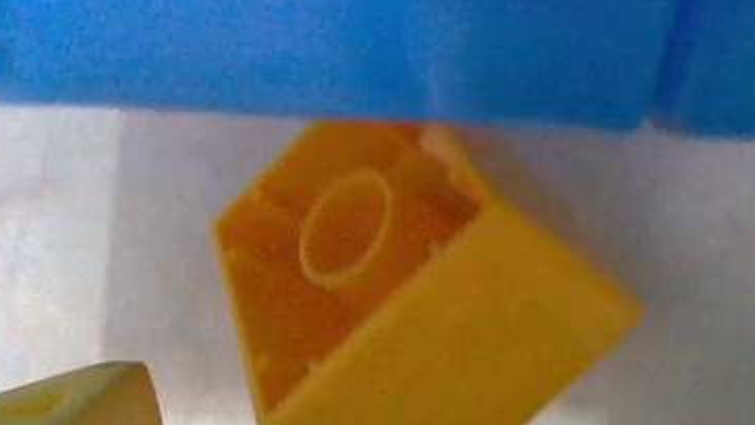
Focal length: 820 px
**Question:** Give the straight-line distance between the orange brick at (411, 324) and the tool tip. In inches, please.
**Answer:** About 1.0 in.

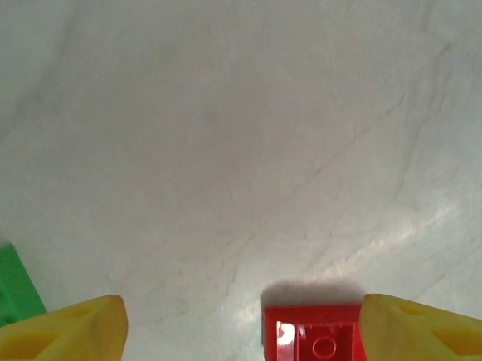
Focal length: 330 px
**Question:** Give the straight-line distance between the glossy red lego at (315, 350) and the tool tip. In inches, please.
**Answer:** About 4.1 in.

